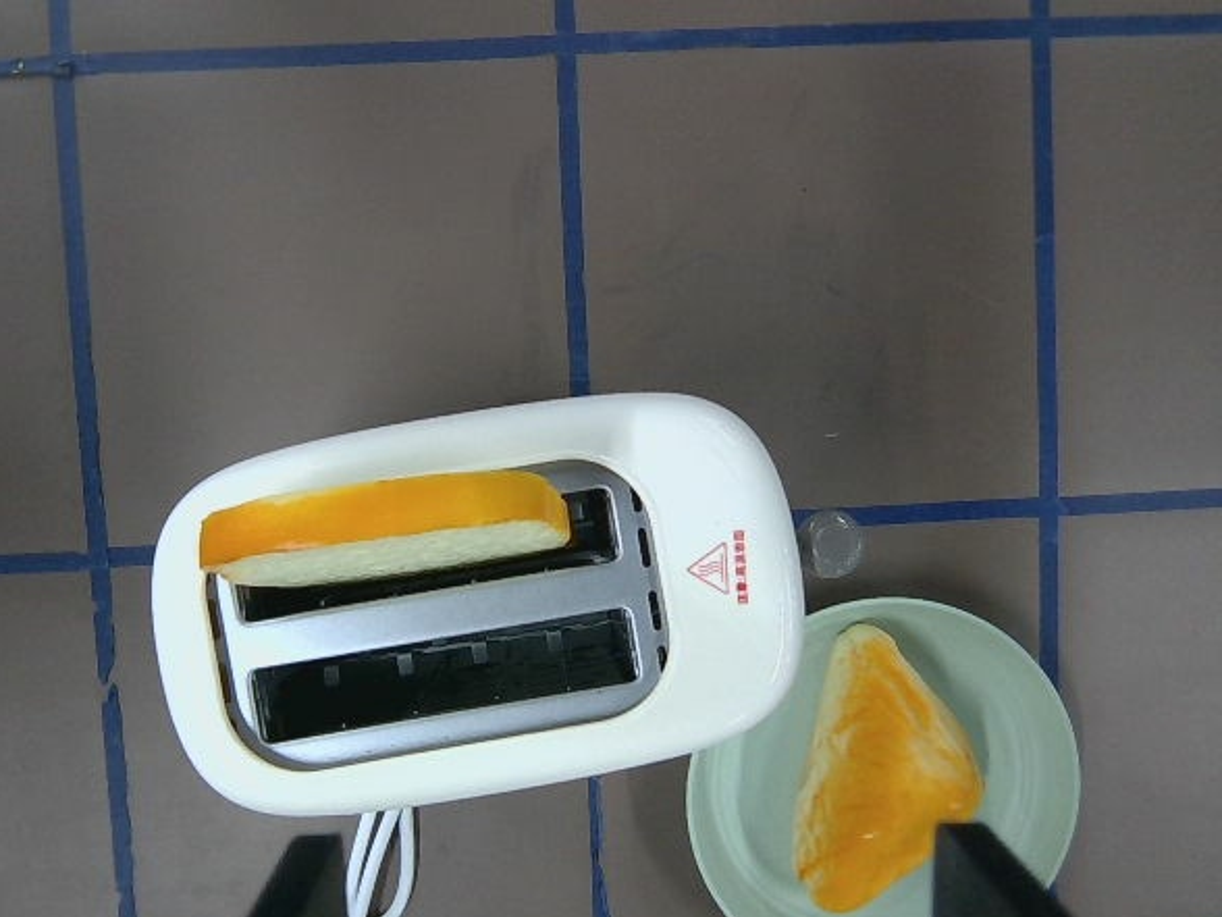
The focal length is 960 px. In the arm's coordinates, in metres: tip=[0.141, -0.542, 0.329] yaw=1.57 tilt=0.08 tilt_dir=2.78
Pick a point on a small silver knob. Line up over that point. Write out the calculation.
Small silver knob: pixel (836, 543)
Where the gripper would land: (582, 647)
Offset right in the image ≈ 0.094 m
Offset up in the image ≈ 0.037 m
Image right, in the arm's axes = (cos(yaw), sin(yaw)) = (cos(1.57), sin(1.57)) = (0.001, 1.000)
Image up, in the arm's axes = (-sin(yaw), cos(yaw)) = (-1.000, 0.001)
Move = offset right × image right + offset up × image up = 0.094 × (0.001, 1.000) + 0.037 × (-1.000, 0.001) = (-0.037, 0.094) m
New position = tip + move = (0.141, -0.542) + (-0.037, 0.094) = (0.104, -0.448) m
Length of the move = √((-0.037)² + 0.094²) = 0.101 m
Lined up already (within 0.02 m)? 0.101 ≥ 0.02, so no
